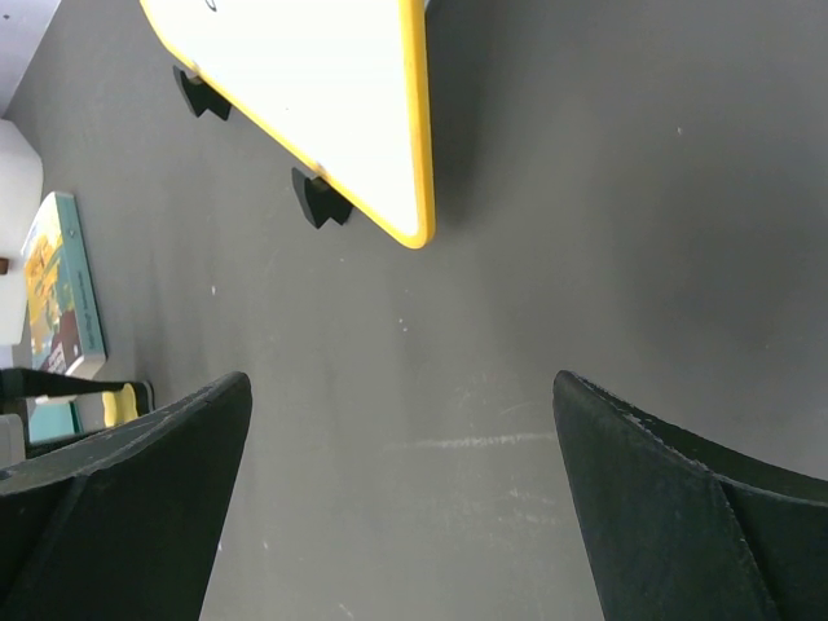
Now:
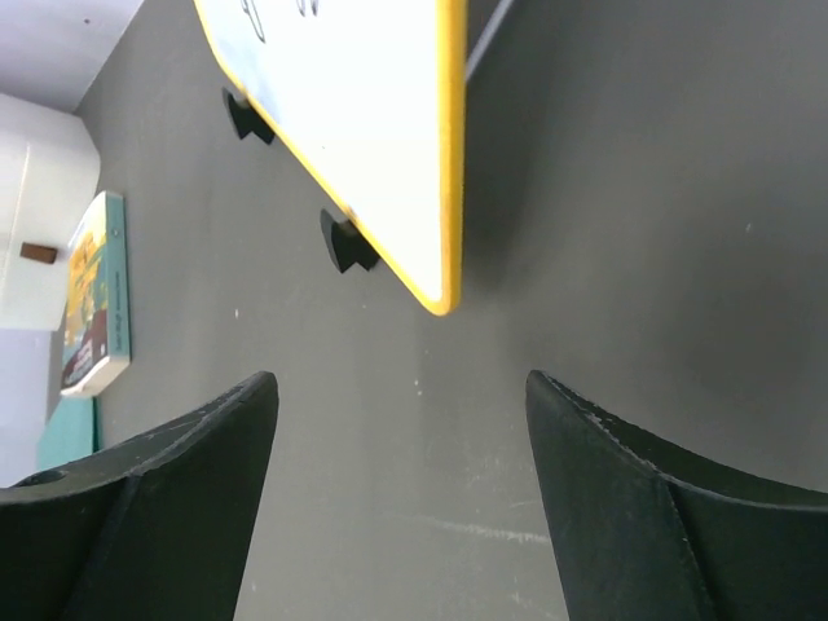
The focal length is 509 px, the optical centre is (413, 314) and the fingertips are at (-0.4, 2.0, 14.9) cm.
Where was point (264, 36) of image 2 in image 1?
[215, 5]
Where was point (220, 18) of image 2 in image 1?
out of view
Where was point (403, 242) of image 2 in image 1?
[376, 188]
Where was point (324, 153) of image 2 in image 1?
[290, 112]
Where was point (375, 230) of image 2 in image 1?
[346, 182]
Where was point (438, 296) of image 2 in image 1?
[414, 232]
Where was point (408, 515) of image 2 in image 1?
[406, 443]
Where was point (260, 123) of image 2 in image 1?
[215, 97]
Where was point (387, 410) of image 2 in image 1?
[375, 351]
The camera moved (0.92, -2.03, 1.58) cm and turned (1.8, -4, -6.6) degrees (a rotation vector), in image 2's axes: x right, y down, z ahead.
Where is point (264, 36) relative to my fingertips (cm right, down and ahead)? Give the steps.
Same point in image 1: (215, 5)
Lens distortion: small
Corrected for the turn = (215, 5) rotated by (-1.8, 4, 6.6) degrees = (292, 15)
Disparity in x = 292 - 264 = 28 px
Pixels from centre = 292 - 413 = -121 px
Depth = (focal length × move right - pixels from centre × move ahead) / disparity = (509 × 0.92 - (-121) × 1.58) / 28 = (468.28 - (-191.18)) / 28 = 659.46 / 28 = 23.6 cm
Right of the camera ≈ -7.0 cm
Down from the camera ≈ -13.1 cm
From the fingertips = (right, down, depth) - fingertips = (-7.0, -13.1, 23.6) - (-0.4, 2.0, 14.9) = (-6.6, -15.1, 8.7) cm
Is that point where the fingertips would close? no
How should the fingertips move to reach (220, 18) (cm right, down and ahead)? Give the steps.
Same point in image 1: out of view, so can't triangulate
Depth by eye ≈ 28.7 cm
Right of the camera ≈ -11.1 cm
Down from the camera ≈ -17.0 cm
From the fingertips = (right, down, depth) - fingertips = (-11.1, -17.0, 28.7) - (-0.4, 2.0, 14.9) = (-10.7, -19.0, 13.8) cm
Is that point where the fingertips would close? no
